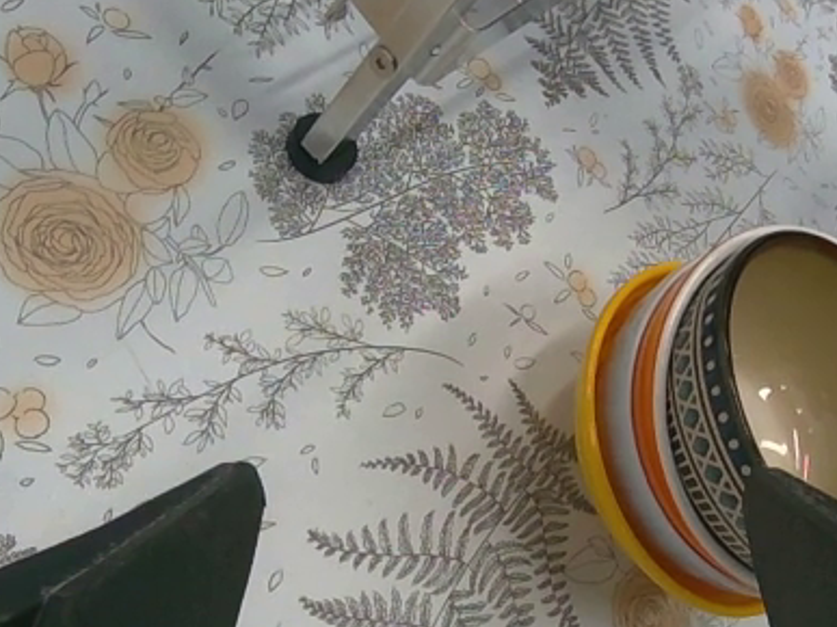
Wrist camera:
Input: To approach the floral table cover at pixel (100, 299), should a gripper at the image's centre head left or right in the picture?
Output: left
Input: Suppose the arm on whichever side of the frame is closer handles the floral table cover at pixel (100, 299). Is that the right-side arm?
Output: no
